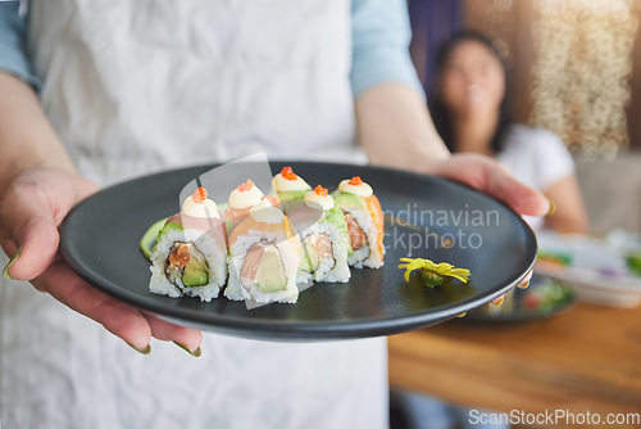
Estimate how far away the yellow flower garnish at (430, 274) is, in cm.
59.4
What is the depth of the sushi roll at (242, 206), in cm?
62.9
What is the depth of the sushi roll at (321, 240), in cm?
63.9
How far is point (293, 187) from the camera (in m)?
0.66
